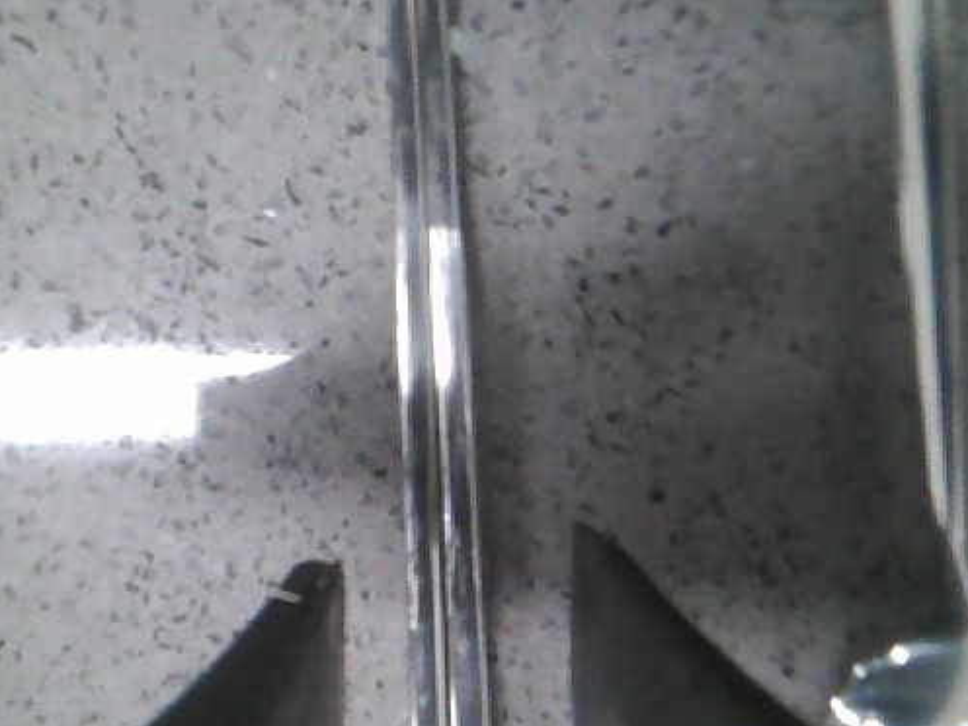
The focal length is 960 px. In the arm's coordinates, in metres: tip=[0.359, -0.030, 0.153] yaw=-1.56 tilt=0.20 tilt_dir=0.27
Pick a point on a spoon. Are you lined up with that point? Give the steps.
Spoon: at (961, 715)
Spot straight below the gripper: (478, 528)
Offset right in the image ≈ 0.077 m
Offset up in the image ≈ -0.033 m
Image right, in the arm's axes = (cos(yaw), sin(yaw)) = (cos(-1.56), sin(-1.56)) = (0.011, -1.000)
Image up, in the arm's axes = (-sin(yaw), cos(yaw)) = (1.000, 0.011)
Move = offset right × image right + offset up × image up = 0.077 × (0.011, -1.000) + (-0.033) × (1.000, 0.011) = (-0.032, -0.077) m
Target = tip + move = (0.359, -0.030) + (-0.032, -0.077) = (0.327, -0.107) m
Distance to move = √((-0.032)² + (-0.077)²) = 0.083 m
Lined up (within 0.02 m)? 0.083 ≥ 0.02, so no
